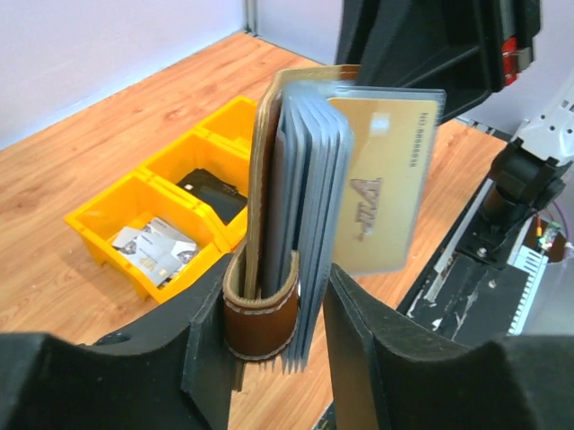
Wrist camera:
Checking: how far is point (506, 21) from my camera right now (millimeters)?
About 158 millimeters from the camera.
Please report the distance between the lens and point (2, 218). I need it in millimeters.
It's about 585 millimeters away.
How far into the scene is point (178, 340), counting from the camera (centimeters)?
6.9 centimeters.
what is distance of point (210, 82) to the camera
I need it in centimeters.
I'd estimate 85.2 centimeters.
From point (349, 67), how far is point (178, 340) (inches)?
I'd say 5.5 inches.
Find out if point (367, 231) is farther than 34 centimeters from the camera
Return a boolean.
false
